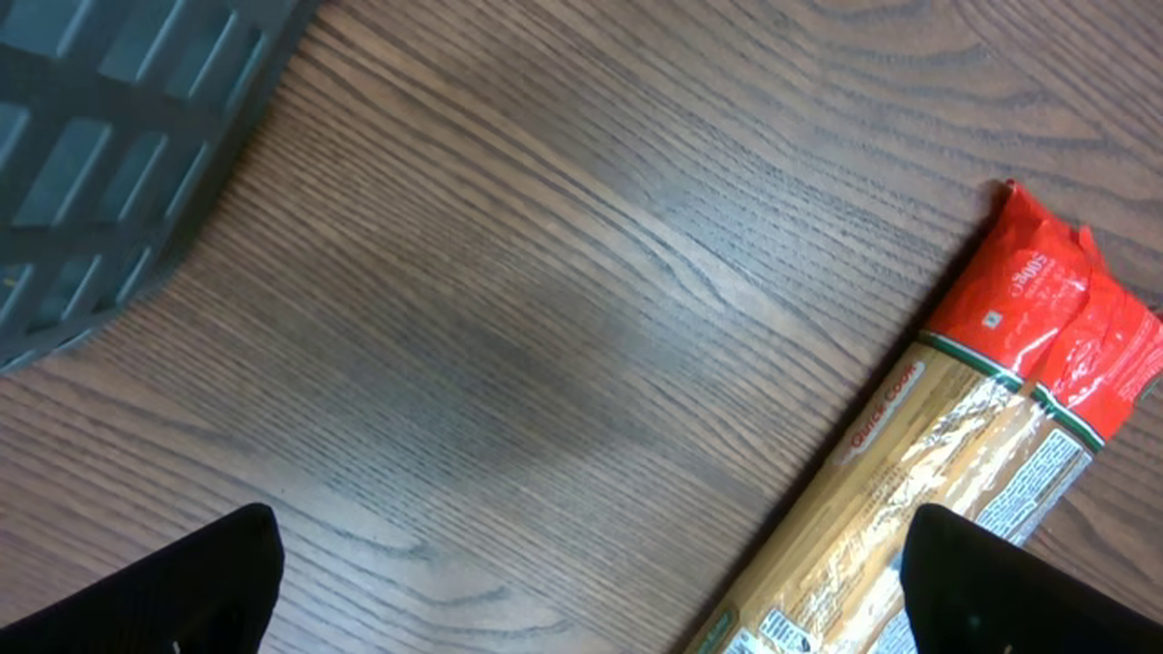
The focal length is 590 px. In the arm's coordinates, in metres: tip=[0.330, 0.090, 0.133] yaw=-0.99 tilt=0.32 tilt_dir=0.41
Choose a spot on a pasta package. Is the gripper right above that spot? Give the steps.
Pasta package: pixel (1023, 373)
Spot straight below the gripper: (562, 365)
Offset right in the picture ≈ 0.171 m
Offset up in the picture ≈ 0.002 m
Picture right, in the arm's axes = (cos(yaw), sin(yaw)) = (cos(-0.99), sin(-0.99)) = (0.549, -0.836)
Picture up, in the arm's axes = (-sin(yaw), cos(yaw)) = (0.836, 0.549)
Move = offset right × picture right + offset up × picture up = 0.171 × (0.549, -0.836) + 0.002 × (0.836, 0.549) = (0.096, -0.142) m
Goal = tip + move = (0.330, 0.090) + (0.096, -0.142) = (0.426, -0.052) m
Length of the move = √(0.096² + (-0.142)²) = 0.171 m
Lined up (within 0.02 m)? 0.171 ≥ 0.02, so no
